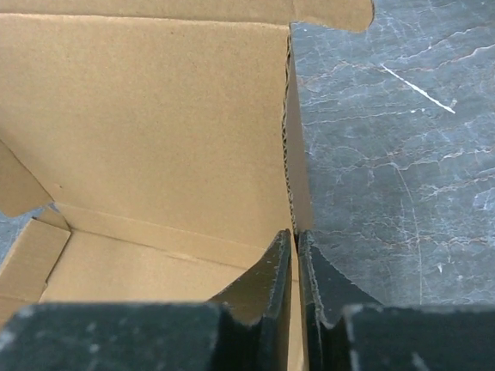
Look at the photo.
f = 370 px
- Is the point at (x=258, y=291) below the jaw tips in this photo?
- yes
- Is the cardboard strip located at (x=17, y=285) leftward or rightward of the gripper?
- left
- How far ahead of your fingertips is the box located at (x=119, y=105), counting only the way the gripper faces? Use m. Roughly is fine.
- 0.05 metres
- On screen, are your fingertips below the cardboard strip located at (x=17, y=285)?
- no
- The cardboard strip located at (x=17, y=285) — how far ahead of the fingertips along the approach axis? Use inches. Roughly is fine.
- 1 inch
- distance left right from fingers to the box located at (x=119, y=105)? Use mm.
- 75 millimetres left
